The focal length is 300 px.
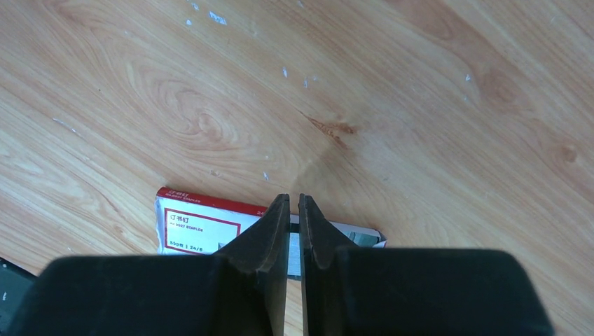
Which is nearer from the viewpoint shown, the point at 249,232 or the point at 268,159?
the point at 249,232

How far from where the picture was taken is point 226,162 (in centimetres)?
16.0

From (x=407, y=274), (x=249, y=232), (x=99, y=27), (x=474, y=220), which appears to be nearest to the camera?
(x=407, y=274)

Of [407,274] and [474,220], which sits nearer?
[407,274]

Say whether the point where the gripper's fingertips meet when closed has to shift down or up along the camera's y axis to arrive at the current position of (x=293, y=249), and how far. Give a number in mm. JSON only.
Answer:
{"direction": "down", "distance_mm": 28}

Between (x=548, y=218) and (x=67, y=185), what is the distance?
26.7 centimetres

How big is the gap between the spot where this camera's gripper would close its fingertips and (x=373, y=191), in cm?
4.4

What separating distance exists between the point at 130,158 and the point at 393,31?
0.147 metres

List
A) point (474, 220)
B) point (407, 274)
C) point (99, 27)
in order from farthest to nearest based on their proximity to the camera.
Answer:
point (474, 220), point (99, 27), point (407, 274)

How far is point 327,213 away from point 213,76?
0.304 ft

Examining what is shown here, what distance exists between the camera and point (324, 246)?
0.083m

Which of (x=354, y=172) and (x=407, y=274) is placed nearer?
(x=407, y=274)

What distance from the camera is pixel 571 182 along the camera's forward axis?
0.148m

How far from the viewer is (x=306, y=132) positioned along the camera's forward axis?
150 mm

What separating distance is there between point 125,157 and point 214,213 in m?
0.058

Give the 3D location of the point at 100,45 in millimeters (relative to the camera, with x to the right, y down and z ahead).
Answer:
(-93, -58, 143)

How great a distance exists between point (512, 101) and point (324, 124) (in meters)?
0.086

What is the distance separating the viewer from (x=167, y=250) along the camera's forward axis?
172mm

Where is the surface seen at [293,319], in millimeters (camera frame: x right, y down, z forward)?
(-1, 102, 198)

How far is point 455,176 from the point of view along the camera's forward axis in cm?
15.2

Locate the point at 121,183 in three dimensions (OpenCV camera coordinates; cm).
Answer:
(-9.8, 1.0, 17.1)

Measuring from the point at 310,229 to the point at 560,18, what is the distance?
13.5cm

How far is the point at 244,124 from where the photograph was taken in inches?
5.96

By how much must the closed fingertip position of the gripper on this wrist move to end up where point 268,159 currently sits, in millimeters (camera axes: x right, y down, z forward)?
(-13, -21, 8)

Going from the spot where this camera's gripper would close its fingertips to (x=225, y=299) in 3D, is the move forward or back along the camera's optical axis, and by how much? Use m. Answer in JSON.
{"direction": "back", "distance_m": 0.109}

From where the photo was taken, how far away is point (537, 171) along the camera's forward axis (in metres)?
0.147

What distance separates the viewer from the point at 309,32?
0.436ft
